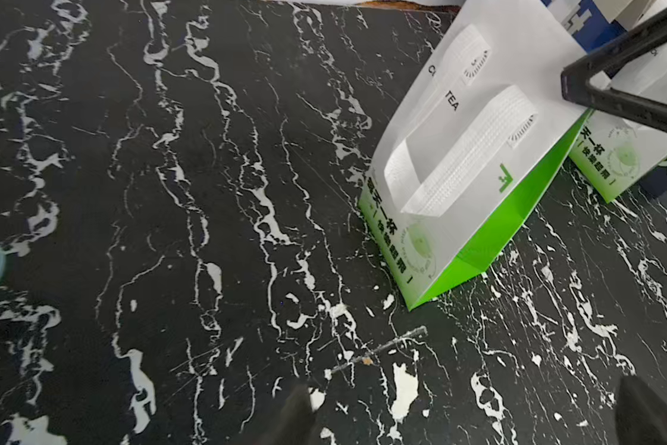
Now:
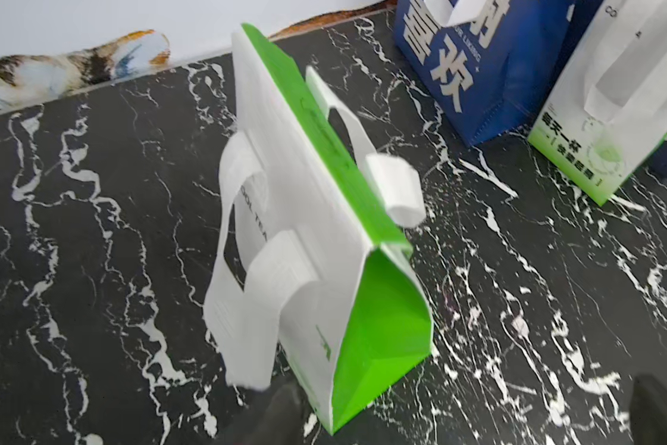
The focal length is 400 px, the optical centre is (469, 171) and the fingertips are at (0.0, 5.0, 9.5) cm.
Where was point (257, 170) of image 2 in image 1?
[489, 49]
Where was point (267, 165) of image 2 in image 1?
[494, 49]
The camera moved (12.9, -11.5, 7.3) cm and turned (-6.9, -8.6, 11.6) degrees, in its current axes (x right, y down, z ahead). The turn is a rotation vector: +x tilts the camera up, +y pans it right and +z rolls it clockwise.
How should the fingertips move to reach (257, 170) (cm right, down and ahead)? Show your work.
Match in image 1: (489, 49)
Lens distortion: small
With the camera's turn undone = (489, 49) rotated by (6.9, 8.6, -11.6) degrees = (520, -16)
Shift in x = 520 - 257 = 263 px
Pixels from centre = 520 - 469 = 51 px
Depth = (focal length * move right - pixels from centre * move ahead) / shift = (400 * 12.9 - 51 * 7.3) / 263 = (5160 - 372.3) / 263 = 4787.7 / 263 = 18.2 cm
Right of the camera = (x - centre x) * depth / focal length = (257 - 469) * 18.2 / 400 = -9.6 cm
Down from the camera = (y - centre y) * depth / focal length = (170 - 171) * 18.2 / 400 = 0.0 cm
From the fingertips = (right, down, depth) - fingertips = (-9.6, 0.0, 18.2) - (0.0, 5.0, 9.5) = (-9.6, -5.0, 8.7) cm
Between the fingers? no
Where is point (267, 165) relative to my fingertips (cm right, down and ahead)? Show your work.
Match in image 1: (494, 49)
Lens distortion: small
With the camera's turn undone = (494, 49) rotated by (6.9, 8.6, -11.6) degrees = (526, -17)
Shift in x = 526 - 267 = 259 px
Pixels from centre = 526 - 469 = 57 px
Depth = (focal length * move right - pixels from centre * move ahead) / shift = (400 * 12.9 - 57 * 7.3) / 259 = (5160 - 416.1) / 259 = 4743.9 / 259 = 18.3 cm
Right of the camera = (x - centre x) * depth / focal length = (267 - 469) * 18.3 / 400 = -9.2 cm
Down from the camera = (y - centre y) * depth / focal length = (165 - 171) * 18.3 / 400 = -0.3 cm
From the fingertips = (right, down, depth) - fingertips = (-9.2, -0.3, 18.3) - (0.0, 5.0, 9.5) = (-9.2, -5.3, 8.8) cm
Between the fingers? no
